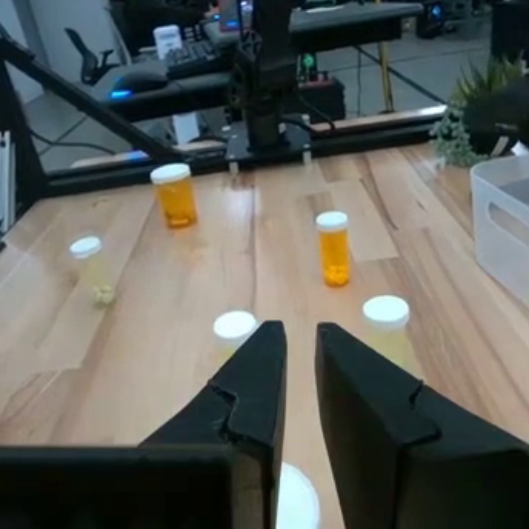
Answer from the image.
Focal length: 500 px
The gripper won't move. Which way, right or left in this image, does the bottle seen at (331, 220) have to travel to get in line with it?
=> left
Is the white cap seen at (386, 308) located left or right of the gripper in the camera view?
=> right
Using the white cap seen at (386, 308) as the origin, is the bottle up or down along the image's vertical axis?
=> up
